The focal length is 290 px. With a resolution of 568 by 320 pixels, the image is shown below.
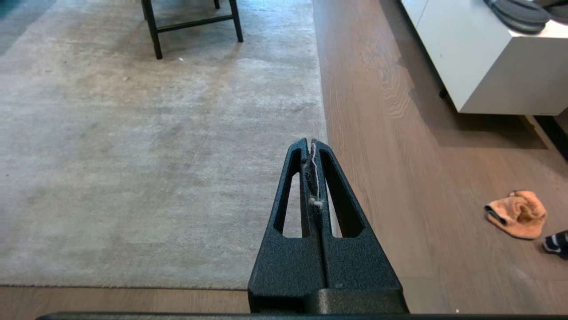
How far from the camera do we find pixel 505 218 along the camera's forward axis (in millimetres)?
894

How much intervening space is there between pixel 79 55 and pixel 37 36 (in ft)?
0.942

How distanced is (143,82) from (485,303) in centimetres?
142.7

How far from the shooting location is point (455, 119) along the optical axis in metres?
1.195

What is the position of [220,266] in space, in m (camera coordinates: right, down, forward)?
(-0.176, 0.279, 0.793)

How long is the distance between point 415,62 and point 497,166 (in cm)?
64.9

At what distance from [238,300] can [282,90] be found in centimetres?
83.7

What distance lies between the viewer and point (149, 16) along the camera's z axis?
119.5 cm

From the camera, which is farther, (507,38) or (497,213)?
(497,213)

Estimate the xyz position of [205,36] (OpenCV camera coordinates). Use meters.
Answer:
(-0.399, -0.645, 1.460)

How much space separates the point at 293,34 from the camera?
1.513m

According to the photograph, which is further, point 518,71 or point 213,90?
point 213,90

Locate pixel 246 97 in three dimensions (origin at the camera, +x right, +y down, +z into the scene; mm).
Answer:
(-156, -277, 1203)

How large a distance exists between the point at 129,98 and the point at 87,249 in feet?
2.048

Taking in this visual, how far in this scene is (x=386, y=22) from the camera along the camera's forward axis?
64.68 inches

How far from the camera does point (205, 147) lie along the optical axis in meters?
1.039

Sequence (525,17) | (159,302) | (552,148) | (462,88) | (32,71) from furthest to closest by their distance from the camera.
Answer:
(32,71) → (552,148) → (462,88) → (525,17) → (159,302)

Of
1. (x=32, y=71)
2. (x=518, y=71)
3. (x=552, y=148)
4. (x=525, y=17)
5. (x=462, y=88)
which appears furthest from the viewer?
(x=32, y=71)

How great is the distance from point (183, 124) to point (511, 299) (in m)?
1.166

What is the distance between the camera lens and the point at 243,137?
3.530 ft

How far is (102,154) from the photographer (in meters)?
0.999

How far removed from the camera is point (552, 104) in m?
1.022

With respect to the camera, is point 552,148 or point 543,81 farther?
point 552,148
